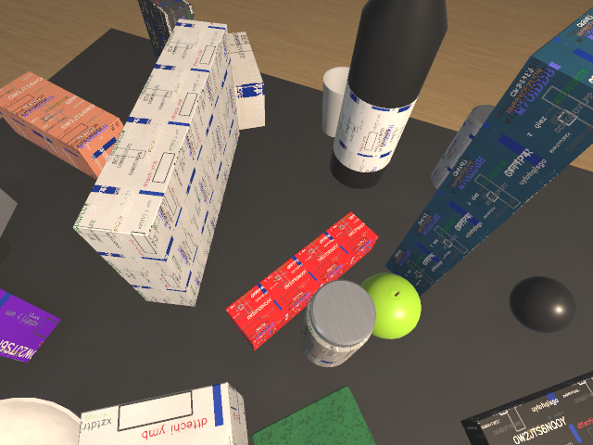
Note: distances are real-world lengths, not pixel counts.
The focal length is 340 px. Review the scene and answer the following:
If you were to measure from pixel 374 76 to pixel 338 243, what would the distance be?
19.6 centimetres

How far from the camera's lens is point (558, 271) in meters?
0.472

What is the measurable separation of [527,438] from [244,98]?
53.8 centimetres

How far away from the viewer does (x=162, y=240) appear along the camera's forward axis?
291 millimetres

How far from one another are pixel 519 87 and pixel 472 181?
8.3cm

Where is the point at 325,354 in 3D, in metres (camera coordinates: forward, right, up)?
(0.329, 0.028, -0.127)

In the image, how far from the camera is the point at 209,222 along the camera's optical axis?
0.442 meters

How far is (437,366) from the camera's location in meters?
0.398

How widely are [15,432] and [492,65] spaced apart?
8.694 ft

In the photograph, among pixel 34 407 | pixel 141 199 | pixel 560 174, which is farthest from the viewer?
pixel 560 174

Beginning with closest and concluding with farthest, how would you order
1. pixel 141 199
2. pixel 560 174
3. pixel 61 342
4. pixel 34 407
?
pixel 141 199, pixel 34 407, pixel 61 342, pixel 560 174

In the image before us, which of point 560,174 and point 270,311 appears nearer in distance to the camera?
point 270,311

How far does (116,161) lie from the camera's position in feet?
0.973

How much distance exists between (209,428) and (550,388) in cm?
37.4

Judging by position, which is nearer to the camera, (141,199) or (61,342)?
(141,199)

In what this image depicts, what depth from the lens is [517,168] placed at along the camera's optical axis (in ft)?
0.799

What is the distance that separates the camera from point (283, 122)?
58.8 cm

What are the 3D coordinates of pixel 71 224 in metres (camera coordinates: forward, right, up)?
(0.465, -0.306, -0.003)

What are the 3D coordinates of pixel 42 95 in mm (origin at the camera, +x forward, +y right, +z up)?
(489, -365, 181)

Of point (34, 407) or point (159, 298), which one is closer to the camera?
point (34, 407)

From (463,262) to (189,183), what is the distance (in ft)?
1.224

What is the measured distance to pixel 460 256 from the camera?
33.9 cm

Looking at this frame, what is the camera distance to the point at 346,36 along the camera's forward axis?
222.2 centimetres
